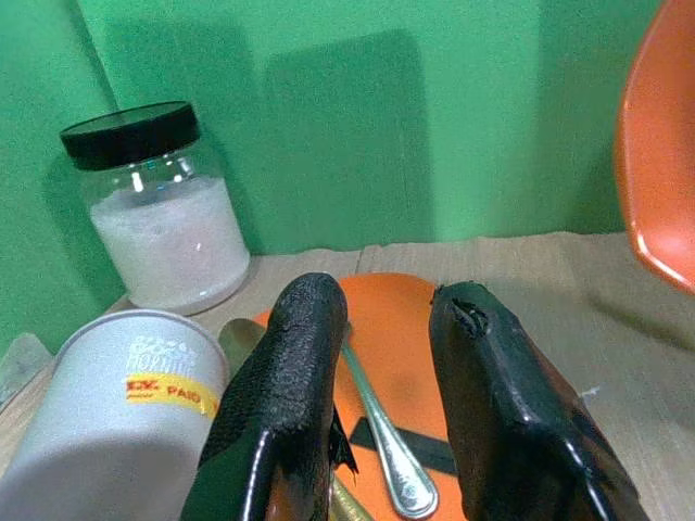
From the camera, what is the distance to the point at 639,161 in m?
0.213

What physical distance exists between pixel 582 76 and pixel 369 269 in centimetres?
21.5

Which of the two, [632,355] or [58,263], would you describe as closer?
[632,355]

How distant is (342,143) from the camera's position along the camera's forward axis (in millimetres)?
368

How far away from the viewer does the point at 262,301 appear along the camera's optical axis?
36.6cm

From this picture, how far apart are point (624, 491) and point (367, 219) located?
0.350 metres

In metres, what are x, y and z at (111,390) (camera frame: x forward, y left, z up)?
(0.168, 0.092, -0.048)

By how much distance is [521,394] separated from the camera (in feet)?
0.199

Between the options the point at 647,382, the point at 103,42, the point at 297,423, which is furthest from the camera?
the point at 103,42

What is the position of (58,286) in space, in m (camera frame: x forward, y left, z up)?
(0.345, 0.230, -0.018)

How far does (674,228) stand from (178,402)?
0.772 ft

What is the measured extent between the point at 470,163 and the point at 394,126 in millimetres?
68

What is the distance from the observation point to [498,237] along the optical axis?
384 millimetres

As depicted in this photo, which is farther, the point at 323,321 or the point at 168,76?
the point at 168,76

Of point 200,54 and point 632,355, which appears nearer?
point 632,355

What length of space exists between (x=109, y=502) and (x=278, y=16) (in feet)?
1.068

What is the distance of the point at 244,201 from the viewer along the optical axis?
0.411 m

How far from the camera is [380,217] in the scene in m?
0.394

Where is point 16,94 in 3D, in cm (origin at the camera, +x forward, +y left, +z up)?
(32.7, 24.9, 12.6)

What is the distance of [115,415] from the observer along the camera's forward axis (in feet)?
0.520

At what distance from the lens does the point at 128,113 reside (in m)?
0.348

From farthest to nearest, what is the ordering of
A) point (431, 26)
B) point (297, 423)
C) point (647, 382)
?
point (431, 26) > point (647, 382) > point (297, 423)

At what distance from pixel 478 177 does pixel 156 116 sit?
0.814 ft
